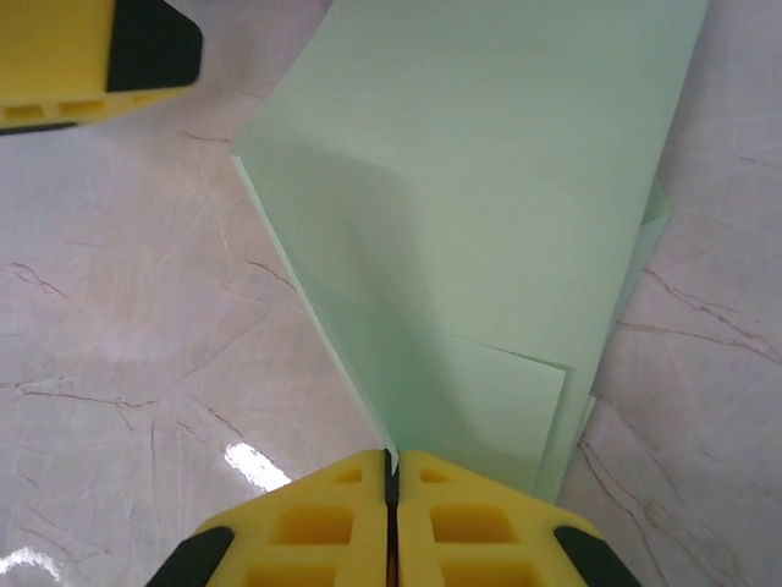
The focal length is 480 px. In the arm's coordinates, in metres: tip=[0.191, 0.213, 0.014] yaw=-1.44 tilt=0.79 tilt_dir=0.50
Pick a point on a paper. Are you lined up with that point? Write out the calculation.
Paper: at (489, 184)
Spot straight below the gripper: (406, 472)
Error right in the picture ≈ 0.022 m
Error up in the picture ≈ 0.061 m
Picture right, in the arm's axes = (cos(yaw), sin(yaw)) = (cos(-1.44), sin(-1.44)) = (0.130, -0.991)
Picture up, in the arm's axes = (-sin(yaw), cos(yaw)) = (0.991, 0.130)
Move = error right × picture right + error up × picture up = 0.022 × (0.130, -0.991) + 0.061 × (0.991, 0.130) = (0.063, -0.014) m
Goal = tip + move = (0.191, 0.213) + (0.063, -0.014) = (0.254, 0.199) m
Length of the move = √(0.063² + (-0.014)²) = 0.065 m
Lined up (within 0.02 m)? 0.065 ≥ 0.02, so no
